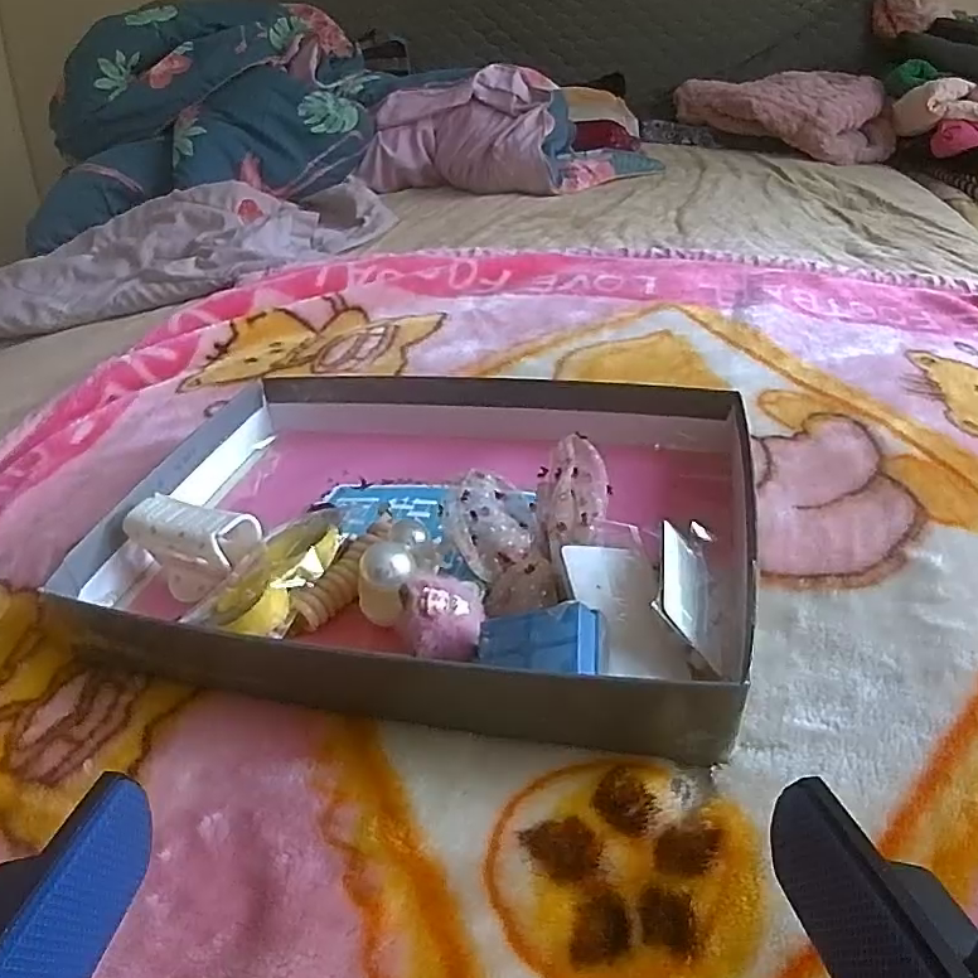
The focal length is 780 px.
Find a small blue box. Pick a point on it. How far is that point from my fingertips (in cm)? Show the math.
Where the fingertips would meet: at (466, 784), depth ≈ 12.9 cm
Small blue box: at (538, 642), depth ≈ 26.4 cm
Forward = object depth − fingertip depth = 26.4 − 12.9 = 13.5 cm
Right of the fingertips ≈ 2.6 cm
Down from the fingertips ≈ -1.2 cm
Straight-line distance = √(forward² + right² + down²) = √(13.5² + 2.6² + (-1.2)²) = 13.8 cm
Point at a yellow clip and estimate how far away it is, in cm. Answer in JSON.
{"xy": [274, 582], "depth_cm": 31.1}
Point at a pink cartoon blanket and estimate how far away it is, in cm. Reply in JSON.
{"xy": [343, 942], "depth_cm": 21.9}
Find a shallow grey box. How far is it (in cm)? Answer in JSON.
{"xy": [393, 692], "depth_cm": 27.7}
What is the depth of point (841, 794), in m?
0.235
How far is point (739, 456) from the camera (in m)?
0.368
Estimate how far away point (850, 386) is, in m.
0.477
